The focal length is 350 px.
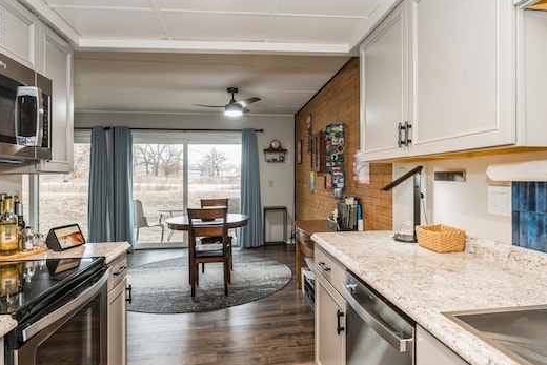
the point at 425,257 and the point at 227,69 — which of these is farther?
the point at 227,69

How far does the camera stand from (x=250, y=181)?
20.1 ft

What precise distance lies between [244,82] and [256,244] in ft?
9.73

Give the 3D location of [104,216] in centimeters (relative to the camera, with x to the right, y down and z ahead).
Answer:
(-275, 56, 582)

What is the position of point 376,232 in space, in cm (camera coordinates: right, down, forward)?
(70, 34, 230)

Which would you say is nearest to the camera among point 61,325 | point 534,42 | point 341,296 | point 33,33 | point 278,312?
point 534,42

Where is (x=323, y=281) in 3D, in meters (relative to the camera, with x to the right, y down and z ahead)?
(0.30, 0.60, 2.05)

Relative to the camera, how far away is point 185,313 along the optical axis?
10.6 feet

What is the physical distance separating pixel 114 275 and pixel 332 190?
8.16ft

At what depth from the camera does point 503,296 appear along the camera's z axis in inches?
41.0

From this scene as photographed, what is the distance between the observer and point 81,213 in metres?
6.01

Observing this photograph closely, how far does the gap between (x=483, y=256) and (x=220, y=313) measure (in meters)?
2.40

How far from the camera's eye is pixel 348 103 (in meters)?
3.41

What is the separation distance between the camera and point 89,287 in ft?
5.09

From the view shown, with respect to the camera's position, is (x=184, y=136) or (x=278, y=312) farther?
(x=184, y=136)

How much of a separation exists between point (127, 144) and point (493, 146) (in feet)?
18.7

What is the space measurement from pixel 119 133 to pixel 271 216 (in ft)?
9.59

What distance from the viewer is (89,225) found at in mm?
5774

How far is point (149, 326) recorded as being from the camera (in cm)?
300

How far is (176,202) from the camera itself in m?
6.16

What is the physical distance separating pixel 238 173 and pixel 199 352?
13.2 feet

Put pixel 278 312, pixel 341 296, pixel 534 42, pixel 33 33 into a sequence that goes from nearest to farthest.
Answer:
pixel 534 42
pixel 341 296
pixel 33 33
pixel 278 312

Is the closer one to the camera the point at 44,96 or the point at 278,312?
the point at 44,96
